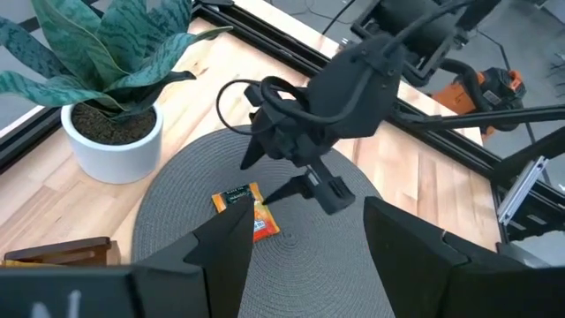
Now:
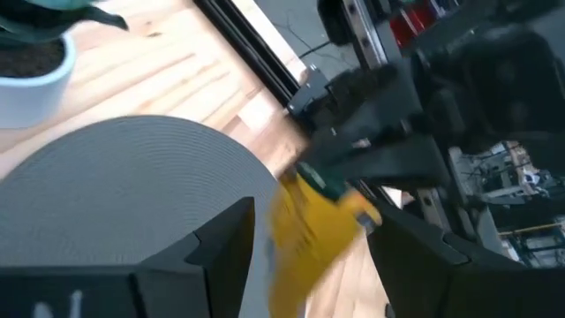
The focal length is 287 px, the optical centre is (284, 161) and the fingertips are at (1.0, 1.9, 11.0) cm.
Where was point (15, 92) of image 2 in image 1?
[135, 151]
